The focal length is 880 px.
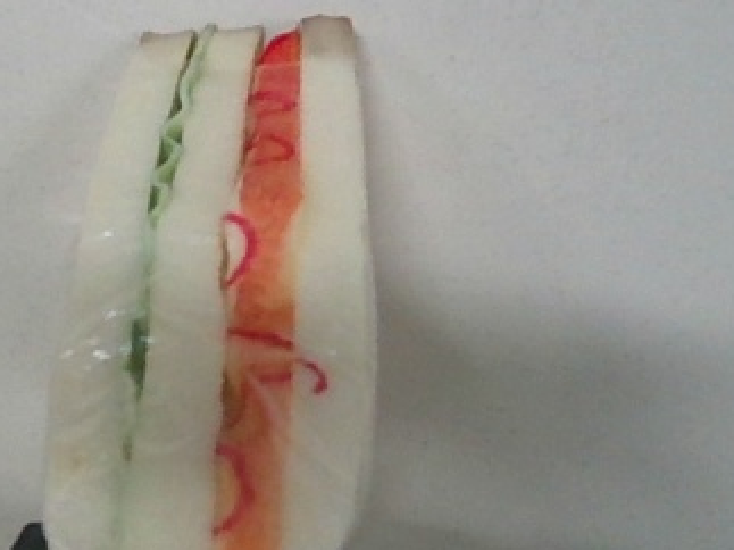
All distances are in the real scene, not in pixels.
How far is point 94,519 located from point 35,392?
0.093 metres

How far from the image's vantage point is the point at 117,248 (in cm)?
13.5

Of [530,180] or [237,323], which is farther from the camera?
[530,180]

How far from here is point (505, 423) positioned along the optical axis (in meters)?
0.212

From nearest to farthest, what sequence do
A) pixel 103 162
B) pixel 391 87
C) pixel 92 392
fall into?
pixel 92 392 → pixel 103 162 → pixel 391 87

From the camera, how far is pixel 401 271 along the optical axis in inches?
8.09

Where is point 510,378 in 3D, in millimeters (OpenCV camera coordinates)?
(33, 24, 211)

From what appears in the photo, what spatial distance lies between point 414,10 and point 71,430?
0.394 feet

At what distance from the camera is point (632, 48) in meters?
0.200

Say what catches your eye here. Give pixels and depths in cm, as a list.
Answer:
- sandwich (212, 387): 12.8 cm

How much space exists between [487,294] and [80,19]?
11.2 centimetres

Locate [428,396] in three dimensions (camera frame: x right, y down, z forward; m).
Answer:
(0.014, 0.029, 0.210)

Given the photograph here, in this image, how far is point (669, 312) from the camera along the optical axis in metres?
0.210

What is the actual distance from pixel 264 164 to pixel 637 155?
0.097 m

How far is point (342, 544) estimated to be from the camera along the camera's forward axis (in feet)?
0.416

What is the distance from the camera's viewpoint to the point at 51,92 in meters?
0.195

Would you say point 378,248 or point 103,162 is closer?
point 103,162

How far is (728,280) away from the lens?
210 millimetres
